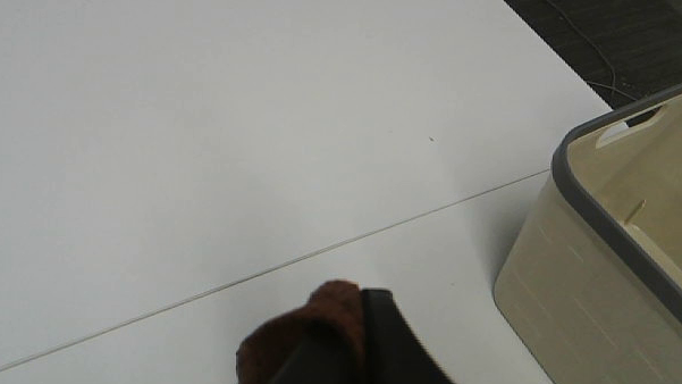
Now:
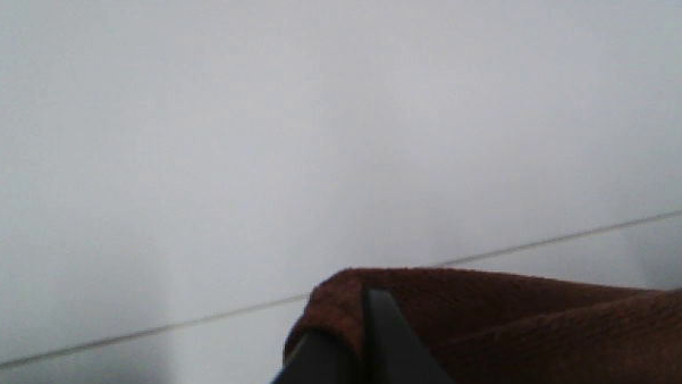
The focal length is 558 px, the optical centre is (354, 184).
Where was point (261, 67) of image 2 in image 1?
[25, 132]
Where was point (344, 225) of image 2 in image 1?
[114, 272]
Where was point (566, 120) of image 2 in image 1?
[316, 155]
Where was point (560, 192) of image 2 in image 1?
[311, 216]
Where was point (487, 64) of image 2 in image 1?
[248, 112]
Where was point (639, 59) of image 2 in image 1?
[373, 100]
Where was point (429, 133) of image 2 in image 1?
[196, 178]
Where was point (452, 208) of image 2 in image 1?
[218, 242]
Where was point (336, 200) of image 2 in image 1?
[106, 250]
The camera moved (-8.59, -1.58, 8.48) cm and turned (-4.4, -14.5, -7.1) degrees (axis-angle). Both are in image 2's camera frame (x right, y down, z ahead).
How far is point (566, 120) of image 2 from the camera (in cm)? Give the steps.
In image 1: (316, 155)
Lens distortion: small
With the camera's turn undone = (316, 155) rotated by (4.4, 14.5, 7.1) degrees = (465, 115)
Parallax in x = 465 - 566 = -101 px
Pixels from centre = 465 - 354 = 111 px
Depth = (focal length · move right - pixels from centre · move ahead) / parallax = (558 · (-8.59) - 111 · 8.48) / (-101) = (-4793.22 - 941.28) / (-101) = -5734.5 / (-101) = 56.8 cm
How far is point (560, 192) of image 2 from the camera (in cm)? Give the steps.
In image 1: (311, 216)
Lens distortion: small
With the camera's turn undone = (311, 216) rotated by (4.4, 14.5, 7.1) degrees = (452, 176)
Parallax in x = 452 - 560 = -108 px
Pixels from centre = 452 - 354 = 98 px
Depth = (focal length · move right - pixels from centre · move ahead) / parallax = (558 · (-8.59) - 98 · 8.48) / (-108) = (-4793.22 - 831.04) / (-108) = -5624.26 / (-108) = 52.1 cm
